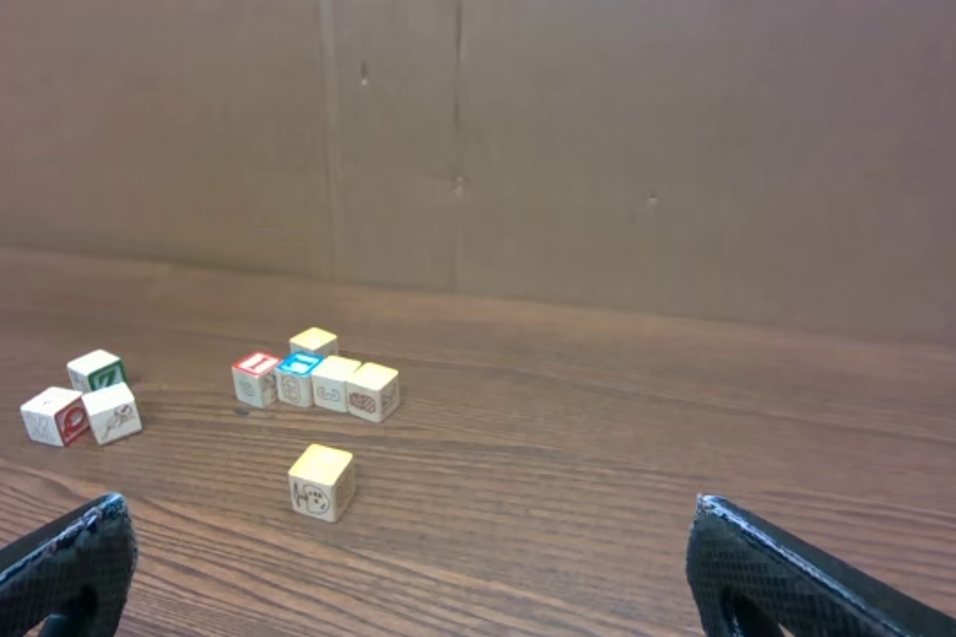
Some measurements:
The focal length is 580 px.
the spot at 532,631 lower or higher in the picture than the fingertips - Lower
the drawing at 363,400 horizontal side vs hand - Left
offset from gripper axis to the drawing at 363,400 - Left 1.4 inches, then down 6.5 inches
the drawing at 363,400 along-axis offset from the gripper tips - 11.5 inches
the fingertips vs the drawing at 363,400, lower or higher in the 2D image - Lower
